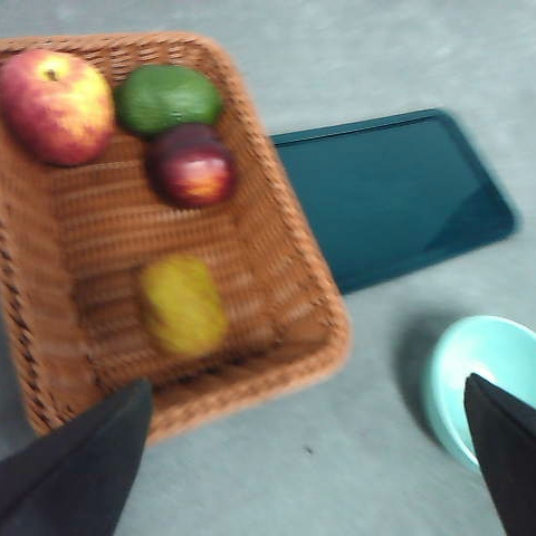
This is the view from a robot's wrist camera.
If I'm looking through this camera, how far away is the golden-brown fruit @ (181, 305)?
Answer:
Estimated at 0.32 metres.
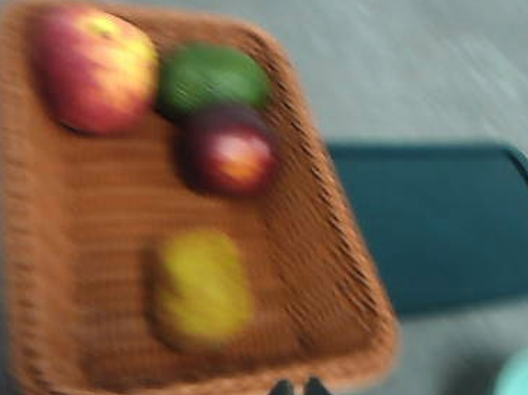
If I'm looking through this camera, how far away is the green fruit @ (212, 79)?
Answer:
Estimated at 0.44 metres.
